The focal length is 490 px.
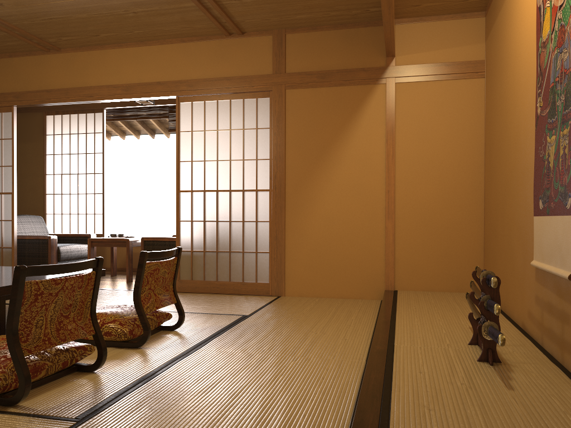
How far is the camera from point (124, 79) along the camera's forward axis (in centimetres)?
501

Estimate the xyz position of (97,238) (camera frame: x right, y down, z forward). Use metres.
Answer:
(-2.18, 0.17, 5.71)

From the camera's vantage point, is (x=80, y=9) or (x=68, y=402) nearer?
(x=68, y=402)

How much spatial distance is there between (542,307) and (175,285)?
6.98 ft

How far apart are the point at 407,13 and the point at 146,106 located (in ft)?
12.9

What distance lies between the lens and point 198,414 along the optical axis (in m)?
1.83

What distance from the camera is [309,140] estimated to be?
15.0 feet

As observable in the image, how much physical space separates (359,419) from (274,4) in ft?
11.6

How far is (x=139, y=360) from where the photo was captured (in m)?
2.52

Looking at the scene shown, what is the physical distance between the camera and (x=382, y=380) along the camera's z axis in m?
1.94

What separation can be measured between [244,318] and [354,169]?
5.71 feet

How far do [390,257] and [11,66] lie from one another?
4454 mm

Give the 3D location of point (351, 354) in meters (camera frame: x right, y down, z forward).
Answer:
(0.35, 0.70, 2.66)

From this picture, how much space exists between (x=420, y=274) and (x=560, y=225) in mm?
2259

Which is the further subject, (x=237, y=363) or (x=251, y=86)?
(x=251, y=86)

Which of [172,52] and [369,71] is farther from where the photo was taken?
[172,52]

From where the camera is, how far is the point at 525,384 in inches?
74.5

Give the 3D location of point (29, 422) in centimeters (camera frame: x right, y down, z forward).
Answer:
(-91, 71, 176)

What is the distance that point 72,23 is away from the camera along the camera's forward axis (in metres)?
4.50

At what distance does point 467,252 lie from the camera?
14.0 feet

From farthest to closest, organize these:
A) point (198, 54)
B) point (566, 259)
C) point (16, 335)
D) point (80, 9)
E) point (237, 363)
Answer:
point (198, 54) → point (80, 9) → point (237, 363) → point (566, 259) → point (16, 335)

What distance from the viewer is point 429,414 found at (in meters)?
1.60

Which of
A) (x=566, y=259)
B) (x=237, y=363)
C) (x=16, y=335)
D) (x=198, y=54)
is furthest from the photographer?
(x=198, y=54)
